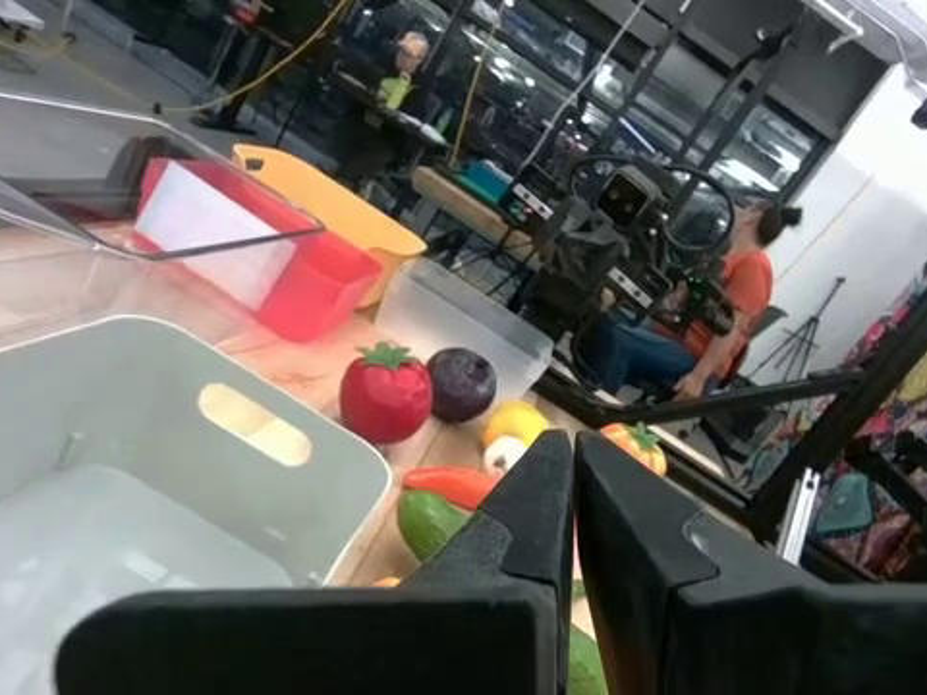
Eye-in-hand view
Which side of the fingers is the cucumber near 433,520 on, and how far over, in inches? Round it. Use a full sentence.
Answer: The side offset from the fingertips to the cucumber near 433,520 works out to 2 in to the left.
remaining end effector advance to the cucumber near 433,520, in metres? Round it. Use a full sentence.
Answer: Looking down the gripper's axis, the fingertips are behind the cucumber near 433,520 by 0.20 m.
